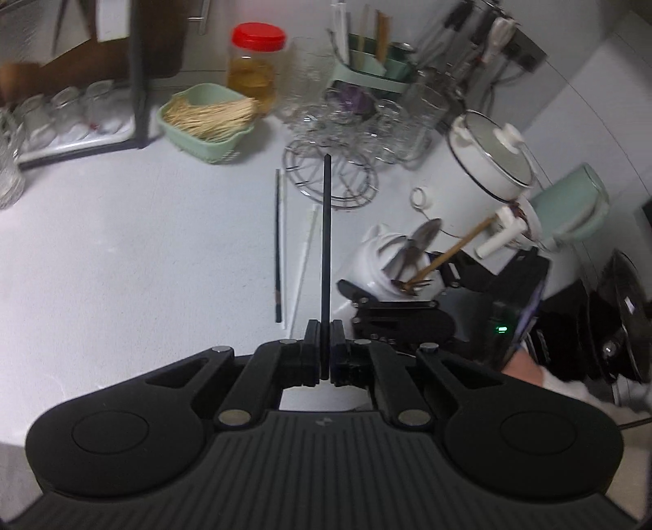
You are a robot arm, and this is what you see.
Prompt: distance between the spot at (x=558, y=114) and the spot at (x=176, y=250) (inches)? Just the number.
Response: 45.7

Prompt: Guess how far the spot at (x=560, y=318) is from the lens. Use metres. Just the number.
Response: 0.556

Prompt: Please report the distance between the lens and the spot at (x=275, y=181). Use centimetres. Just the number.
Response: 46.1

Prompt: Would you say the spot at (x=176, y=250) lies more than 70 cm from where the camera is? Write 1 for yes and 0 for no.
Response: 0

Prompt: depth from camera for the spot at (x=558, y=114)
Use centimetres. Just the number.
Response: 73.2

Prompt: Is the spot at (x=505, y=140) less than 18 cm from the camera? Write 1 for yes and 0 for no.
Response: 0

